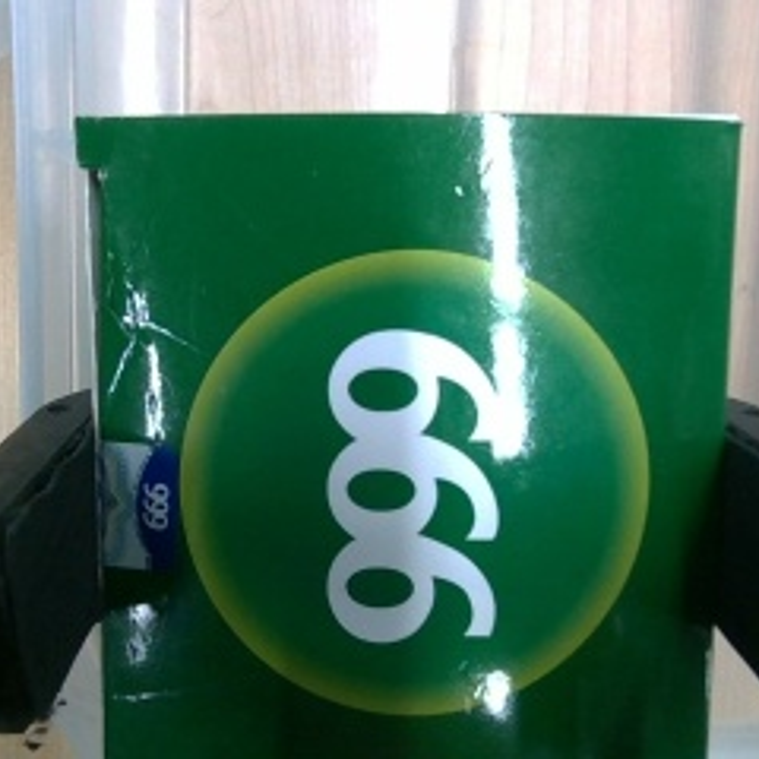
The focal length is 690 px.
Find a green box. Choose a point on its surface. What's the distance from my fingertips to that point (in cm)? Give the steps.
Where the fingertips would meet: pixel (385, 419), depth ≈ 11.2 cm
Green box: pixel (406, 428), depth ≈ 7.5 cm
Forward = object depth - fingertip depth = 7.5 - 11.2 = -3.7 cm
Right of the fingertips ≈ -0.1 cm
Down from the fingertips ≈ -0.1 cm
Total distance = √(forward² + right² + down²) = √((-3.7)² + (-0.1)² + (-0.1)²) = 3.7 cm
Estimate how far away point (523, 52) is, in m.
0.191
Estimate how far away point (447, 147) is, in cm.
7.2
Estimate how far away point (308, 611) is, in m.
0.079
